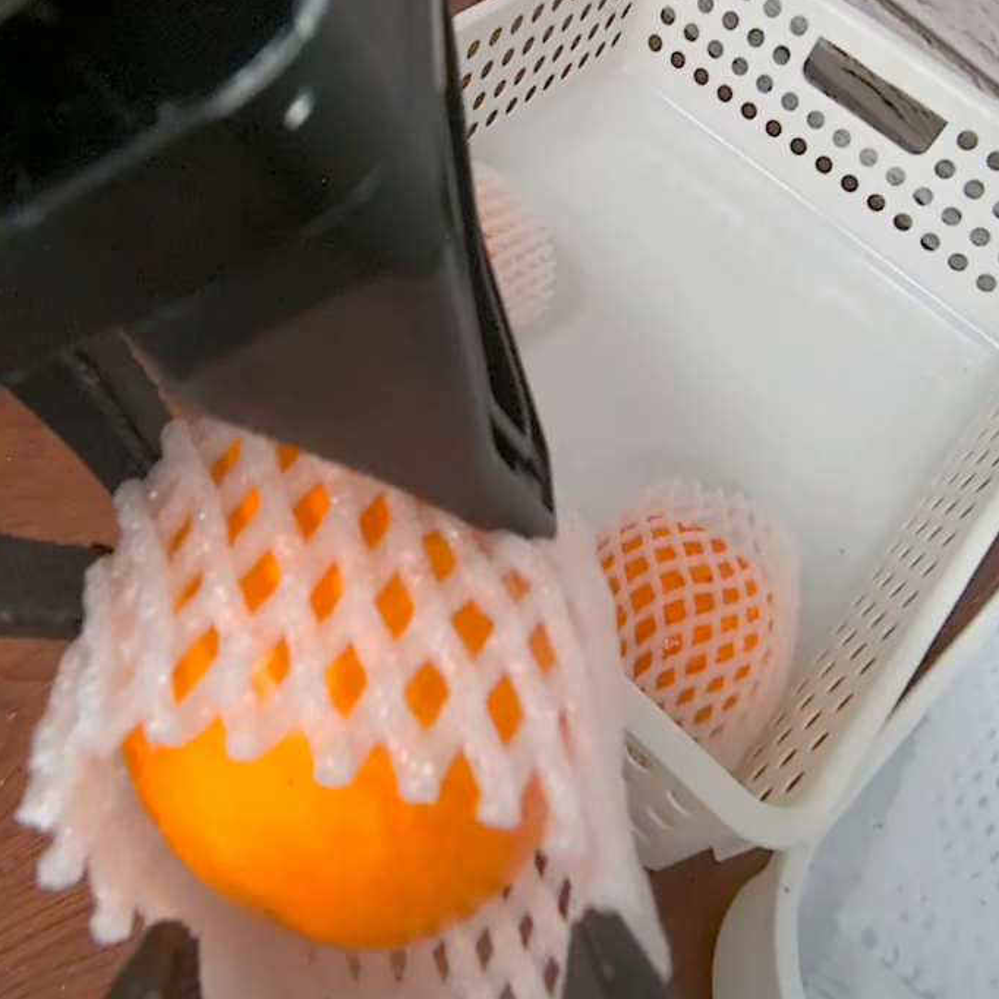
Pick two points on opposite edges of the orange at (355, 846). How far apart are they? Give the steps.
Real span ≈ 3.9 cm
Opposite edges: (147, 813), (516, 872)
Apparent span = √((516 − 147)² + (872 − 813)²) = 374 px
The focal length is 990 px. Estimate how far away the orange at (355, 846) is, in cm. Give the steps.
Distance from the camera = focal length × real span / apparent span = 990 × 3.9 / 374 = 10.3 cm
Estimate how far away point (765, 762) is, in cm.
29.6
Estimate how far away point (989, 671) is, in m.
0.330
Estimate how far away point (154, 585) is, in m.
0.103
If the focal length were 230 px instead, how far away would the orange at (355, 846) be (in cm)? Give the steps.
Distance from the camera = focal length × real span / apparent span = 230 × 3.9 / 374 = 2.4 cm
